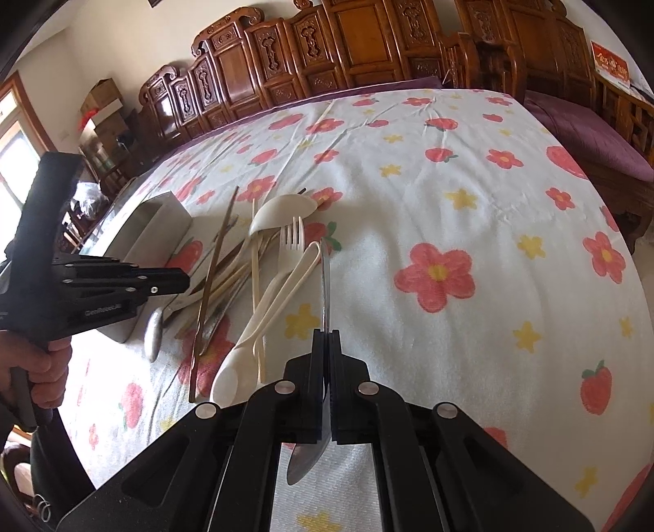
[request] the surface at x=226, y=79 further than 60 centimetres from cam
Write 1 for yes and 0 for no.
[reply] 1
[request] The surface at x=382, y=246 — depth (centimeters)?
[reply] 18.8
[request] Depth order question: does the surface at x=381, y=323 come after the surface at x=379, y=140 going away from the camera? Write 1 for yes and 0 for no.
[reply] 0
[request] Distance from the surface at x=513, y=156 to the surface at x=382, y=246 (centimeters)?
[reply] 21.0
[request] please estimate depth for the surface at x=493, y=170
[centimeters]
[reply] 20.2
[request] camera to the surface at x=149, y=426 longer than camera to the surface at x=513, y=156? Write 1 for yes and 0 for no.
[reply] 0
[request] How much distance lies between the surface at x=381, y=323 and the surface at x=379, y=140, point to point (centimeters)?
[reply] 25.3
[request] Please compute the straight-line distance between the surface at x=149, y=426 and the surface at x=493, y=170. [centimeters]
[reply] 41.2
